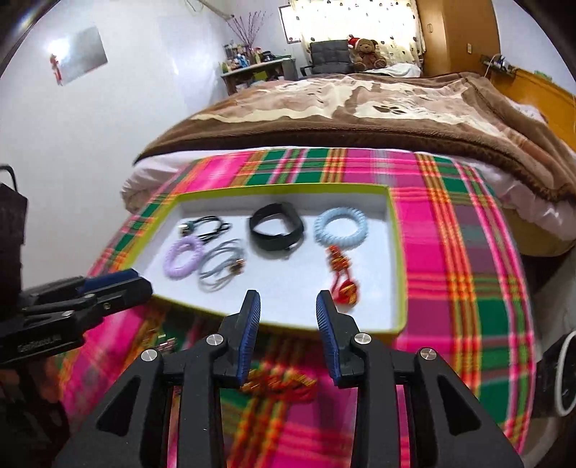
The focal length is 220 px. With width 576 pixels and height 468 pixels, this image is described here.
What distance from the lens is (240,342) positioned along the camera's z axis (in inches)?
3.11

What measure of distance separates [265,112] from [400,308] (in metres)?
0.849

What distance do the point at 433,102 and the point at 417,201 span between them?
0.958 meters

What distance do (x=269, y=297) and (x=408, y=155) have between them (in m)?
0.293

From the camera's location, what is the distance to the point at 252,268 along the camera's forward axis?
0.208 m

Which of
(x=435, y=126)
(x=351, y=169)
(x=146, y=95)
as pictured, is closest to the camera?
(x=351, y=169)

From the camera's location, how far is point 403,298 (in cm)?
12.5

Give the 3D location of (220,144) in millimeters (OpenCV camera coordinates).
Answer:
(-181, -270, 555)

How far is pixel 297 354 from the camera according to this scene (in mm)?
148

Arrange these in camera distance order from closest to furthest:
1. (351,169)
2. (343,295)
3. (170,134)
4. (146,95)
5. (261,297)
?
(343,295), (261,297), (351,169), (170,134), (146,95)

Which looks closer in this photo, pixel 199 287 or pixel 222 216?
pixel 199 287

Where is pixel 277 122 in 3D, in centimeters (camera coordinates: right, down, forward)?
(-2.2, -30.5, 50.9)

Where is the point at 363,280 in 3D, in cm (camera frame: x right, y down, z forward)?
(6.4, 3.3, 17.6)

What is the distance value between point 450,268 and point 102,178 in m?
1.633

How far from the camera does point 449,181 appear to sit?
0.764 ft

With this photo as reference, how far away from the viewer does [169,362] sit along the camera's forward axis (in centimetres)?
6.6

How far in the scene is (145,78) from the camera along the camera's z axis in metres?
1.074

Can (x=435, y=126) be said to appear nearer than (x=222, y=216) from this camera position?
No

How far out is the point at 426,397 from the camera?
4.6 cm

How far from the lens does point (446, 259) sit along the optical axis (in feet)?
0.549

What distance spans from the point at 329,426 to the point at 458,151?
19.90 inches

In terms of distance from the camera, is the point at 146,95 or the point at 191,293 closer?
the point at 191,293

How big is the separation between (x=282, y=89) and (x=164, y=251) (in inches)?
51.13
